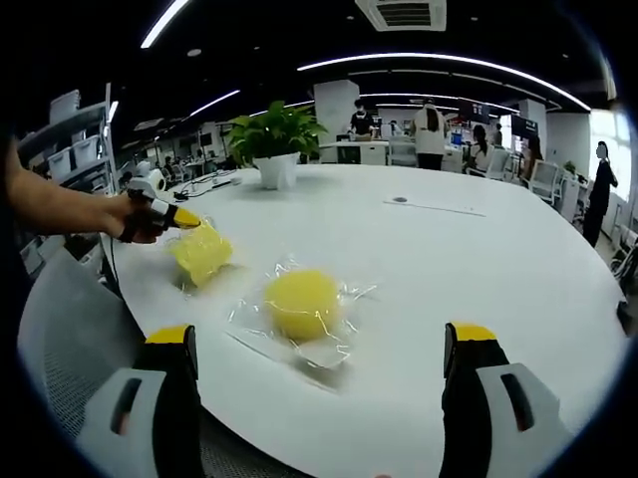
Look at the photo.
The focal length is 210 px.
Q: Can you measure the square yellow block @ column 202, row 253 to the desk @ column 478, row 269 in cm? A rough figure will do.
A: Approximately 44 centimeters.
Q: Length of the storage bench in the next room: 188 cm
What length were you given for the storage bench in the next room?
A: The storage bench in the next room is 188 cm long.
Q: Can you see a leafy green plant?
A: Yes, there is a leafy green plant in view.
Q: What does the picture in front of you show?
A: It shows an office with a large white table holding two yellow items in clear plastic and a potted plant, with a hand holding a gripper-like tool on the left and people in the background.
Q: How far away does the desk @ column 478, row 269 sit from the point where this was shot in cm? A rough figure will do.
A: Looks like 26 centimeters.
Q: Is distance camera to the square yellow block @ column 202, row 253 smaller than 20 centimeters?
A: no
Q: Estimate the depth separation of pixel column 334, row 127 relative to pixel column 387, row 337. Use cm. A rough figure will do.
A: Just about 502 centimeters.
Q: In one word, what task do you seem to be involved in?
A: Grasping
